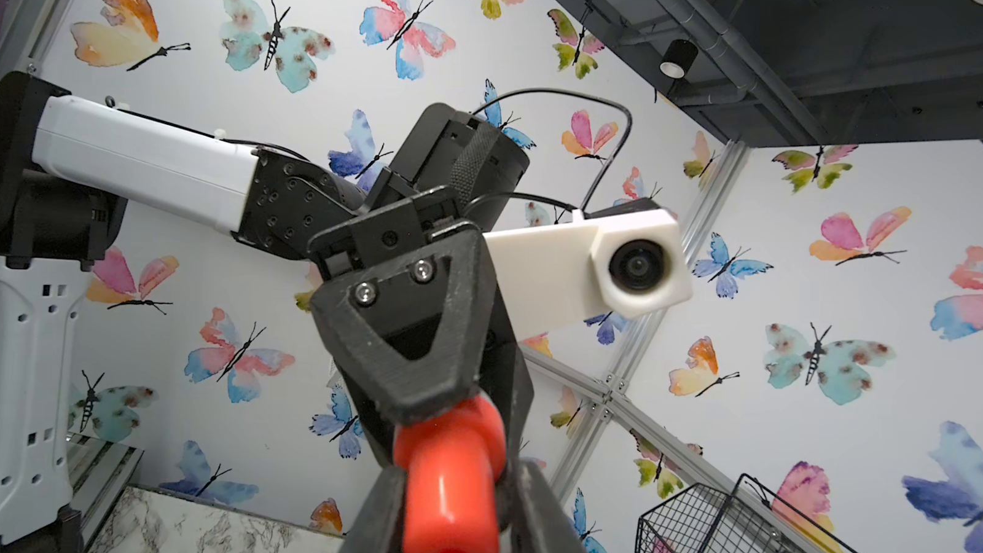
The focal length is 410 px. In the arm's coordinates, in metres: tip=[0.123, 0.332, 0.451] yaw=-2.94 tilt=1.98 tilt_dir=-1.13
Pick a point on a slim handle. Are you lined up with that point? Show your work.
Slim handle: pixel (449, 520)
Spot straight below the gripper: (451, 489)
Gap right in the picture ≈ -0.004 m
Gap up in the picture ≈ -0.025 m
Picture right, in the arm's axes = (cos(yaw), sin(yaw)) = (cos(-2.94), sin(-2.94)) = (-0.980, -0.200)
Picture up, in the arm's axes = (-sin(yaw), cos(yaw)) = (0.200, -0.980)
Move = gap right × picture right + gap up × picture up = -0.004 × (-0.980, -0.200) + (-0.025) × (0.200, -0.980) = (-0.001, 0.025) m
Target = tip + move = (0.123, 0.332) + (-0.001, 0.025) = (0.122, 0.357) m
Length of the move = √((-0.001)² + 0.025²) = 0.025 m
Lined up (within 0.02 m)? 0.025 ≥ 0.02, so no
